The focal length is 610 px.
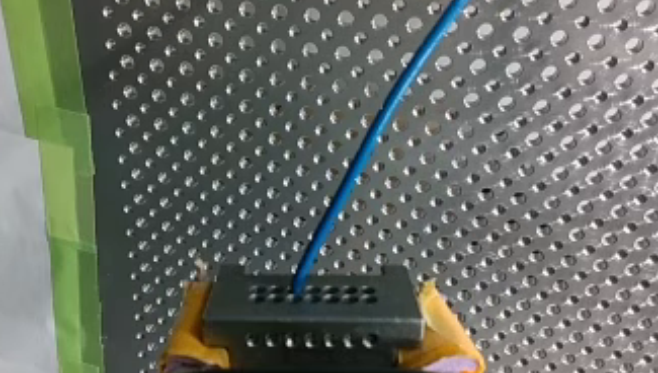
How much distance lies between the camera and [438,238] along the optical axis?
1.367ft

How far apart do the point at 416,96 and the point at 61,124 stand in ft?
0.805

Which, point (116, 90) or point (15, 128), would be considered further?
point (15, 128)

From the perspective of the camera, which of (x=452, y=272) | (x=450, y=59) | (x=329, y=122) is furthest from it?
(x=452, y=272)

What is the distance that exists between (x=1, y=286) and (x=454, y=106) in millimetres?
401

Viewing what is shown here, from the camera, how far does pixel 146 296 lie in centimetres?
47.9

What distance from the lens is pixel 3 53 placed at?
0.409 metres

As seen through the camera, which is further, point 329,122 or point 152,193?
point 152,193

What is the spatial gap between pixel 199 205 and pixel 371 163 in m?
0.129

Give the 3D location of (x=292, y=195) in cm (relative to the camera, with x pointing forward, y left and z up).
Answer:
(42.0, 2.5, -0.6)

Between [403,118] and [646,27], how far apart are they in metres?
0.139

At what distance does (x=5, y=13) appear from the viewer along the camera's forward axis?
0.396 meters

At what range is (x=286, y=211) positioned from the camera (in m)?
0.426

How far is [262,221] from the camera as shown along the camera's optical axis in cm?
43.2

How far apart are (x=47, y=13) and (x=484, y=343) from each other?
37.7 centimetres

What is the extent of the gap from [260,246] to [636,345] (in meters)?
0.273

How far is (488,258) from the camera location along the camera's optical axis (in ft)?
1.371

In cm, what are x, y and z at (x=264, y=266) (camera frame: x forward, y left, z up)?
(44.8, 4.8, -5.9)

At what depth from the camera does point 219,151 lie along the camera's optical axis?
0.414m

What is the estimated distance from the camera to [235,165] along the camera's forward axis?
41.7 centimetres

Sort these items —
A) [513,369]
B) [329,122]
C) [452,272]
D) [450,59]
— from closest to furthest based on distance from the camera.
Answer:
1. [450,59]
2. [329,122]
3. [452,272]
4. [513,369]

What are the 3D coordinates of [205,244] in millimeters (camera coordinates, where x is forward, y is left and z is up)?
(451, 92, -43)

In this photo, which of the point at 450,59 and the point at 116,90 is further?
the point at 116,90
